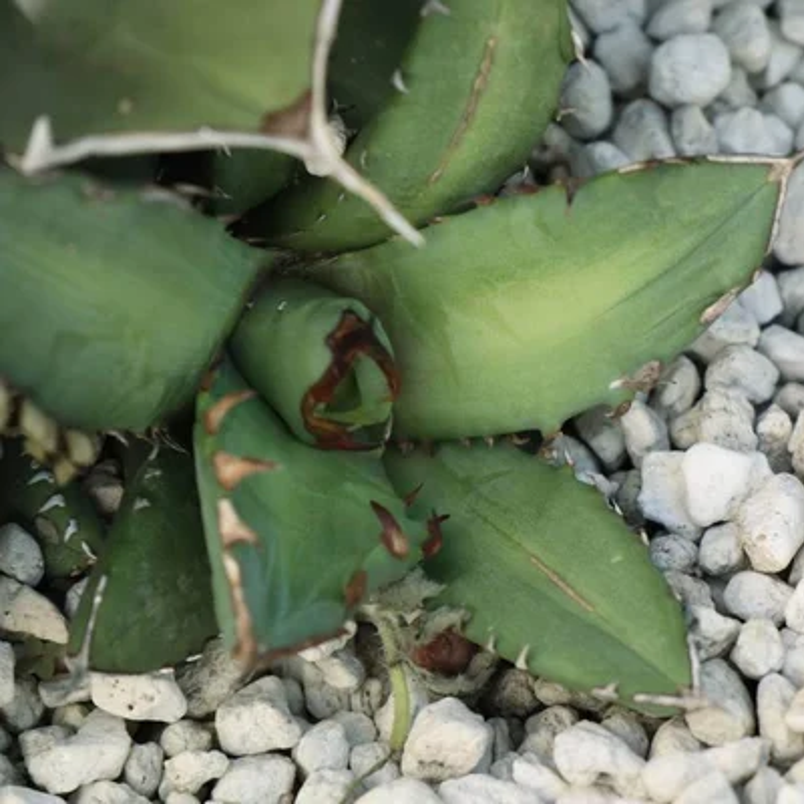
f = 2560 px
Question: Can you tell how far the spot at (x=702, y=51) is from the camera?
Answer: The distance between the lens and the spot at (x=702, y=51) is 516 millimetres.

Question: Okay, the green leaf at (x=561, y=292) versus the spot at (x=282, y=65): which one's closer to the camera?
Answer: Of the spot at (x=282, y=65) and the green leaf at (x=561, y=292), the one nearer the lens is the spot at (x=282, y=65).

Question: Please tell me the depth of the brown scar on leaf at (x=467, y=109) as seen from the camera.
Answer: From the lens, the brown scar on leaf at (x=467, y=109) is about 433 millimetres away.

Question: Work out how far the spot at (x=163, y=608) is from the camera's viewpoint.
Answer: The camera sees the spot at (x=163, y=608) at a depth of 416 millimetres.

